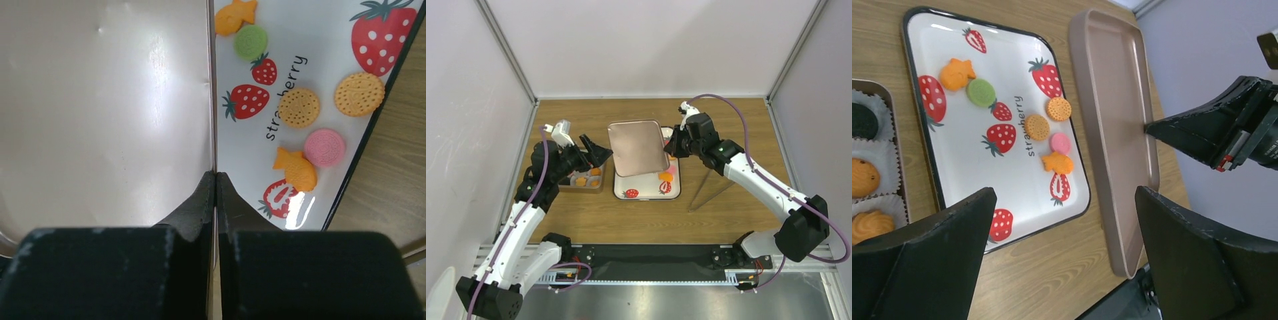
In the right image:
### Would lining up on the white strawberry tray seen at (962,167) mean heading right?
No

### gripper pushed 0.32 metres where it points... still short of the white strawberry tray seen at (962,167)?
No

